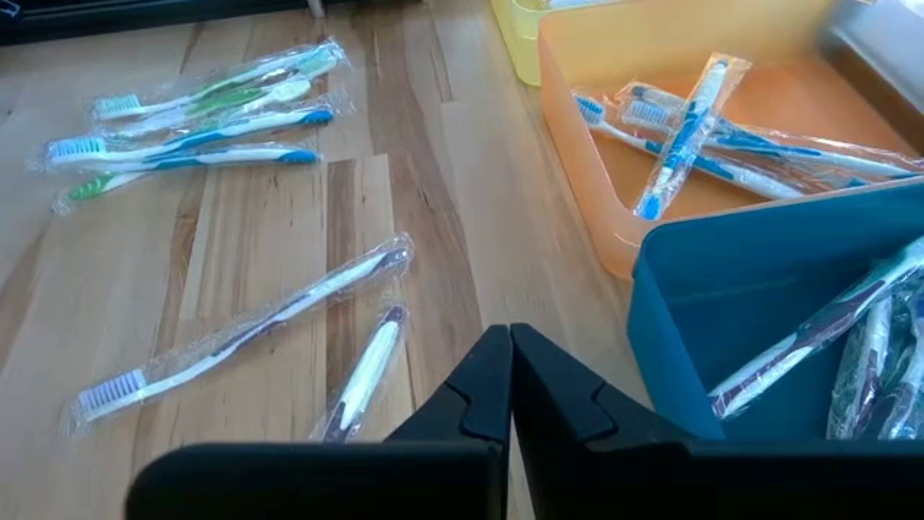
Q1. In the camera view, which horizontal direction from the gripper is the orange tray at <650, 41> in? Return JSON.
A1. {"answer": "right"}

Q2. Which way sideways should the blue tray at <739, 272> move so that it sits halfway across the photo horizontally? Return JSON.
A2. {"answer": "left"}

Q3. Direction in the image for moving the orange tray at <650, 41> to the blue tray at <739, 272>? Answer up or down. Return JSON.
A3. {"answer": "down"}

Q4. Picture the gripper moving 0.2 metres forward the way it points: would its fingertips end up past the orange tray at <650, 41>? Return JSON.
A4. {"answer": false}

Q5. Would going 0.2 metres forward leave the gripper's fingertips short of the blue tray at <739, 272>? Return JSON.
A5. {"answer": false}

